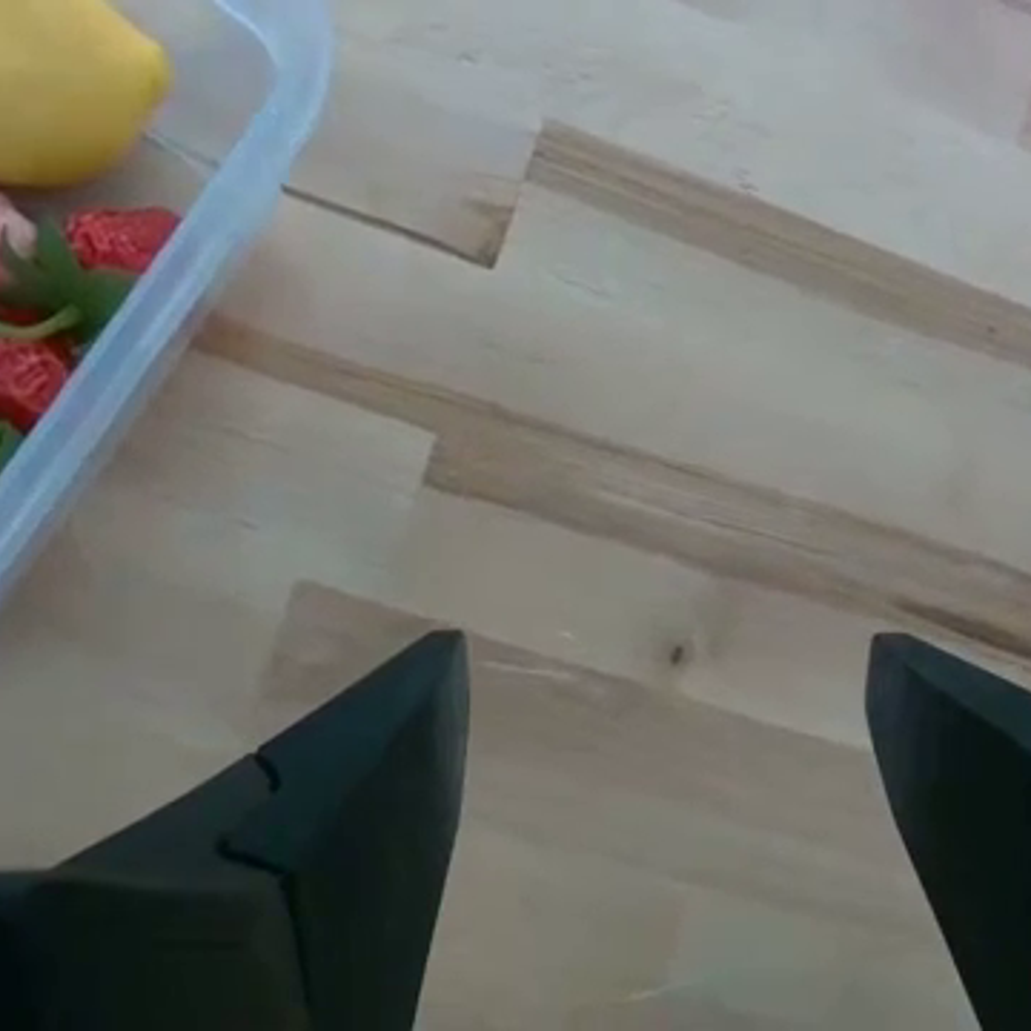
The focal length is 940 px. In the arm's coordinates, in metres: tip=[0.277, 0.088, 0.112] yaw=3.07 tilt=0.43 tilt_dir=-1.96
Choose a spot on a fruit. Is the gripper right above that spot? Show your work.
Fruit: pixel (21, 84)
Where the gripper would land: (579, 615)
Offset right in the picture ≈ -0.116 m
Offset up in the picture ≈ 0.108 m
Picture right, in the arm's axes = (cos(yaw), sin(yaw)) = (cos(3.07), sin(3.07)) = (-0.997, 0.072)
Picture up, in the arm's axes = (-sin(yaw), cos(yaw)) = (-0.072, -0.997)
Move = offset right · picture right + offset up · picture up = -0.116 · (-0.997, 0.072) + 0.108 · (-0.072, -0.997) = (0.108, -0.116) m
Goal = tip + move = (0.277, 0.088) + (0.108, -0.116) = (0.385, -0.028) m
Distance to move = √(0.108² + (-0.116)²) = 0.158 m
Lined up (within 0.02 m)? 0.158 ≥ 0.02, so no
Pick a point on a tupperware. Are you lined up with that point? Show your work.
Tupperware: pixel (219, 118)
Where the gripper would land: (579, 615)
Offset right in the picture ≈ -0.089 m
Offset up in the picture ≈ 0.121 m
Picture right, in the arm's axes = (cos(yaw), sin(yaw)) = (cos(3.07), sin(3.07)) = (-0.997, 0.072)
Picture up, in the arm's axes = (-sin(yaw), cos(yaw)) = (-0.072, -0.997)
Move = offset right · picture right + offset up · picture up = -0.089 · (-0.997, 0.072) + 0.121 · (-0.072, -0.997) = (0.080, -0.127) m
Goal = tip + move = (0.277, 0.088) + (0.080, -0.127) = (0.357, -0.039) m
Distance to move = √(0.080² + (-0.127)²) = 0.150 m
Lined up (within 0.02 m)? 0.150 ≥ 0.02, so no
